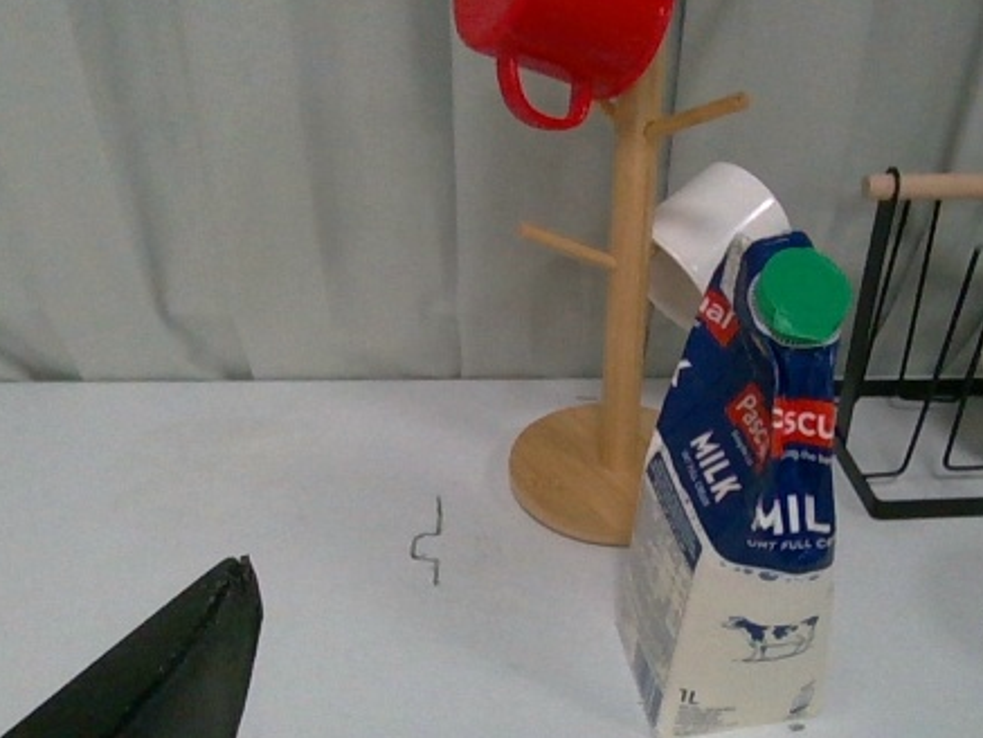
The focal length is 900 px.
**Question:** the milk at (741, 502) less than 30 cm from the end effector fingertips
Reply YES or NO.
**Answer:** YES

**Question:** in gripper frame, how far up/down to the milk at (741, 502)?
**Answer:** 12.6 cm down

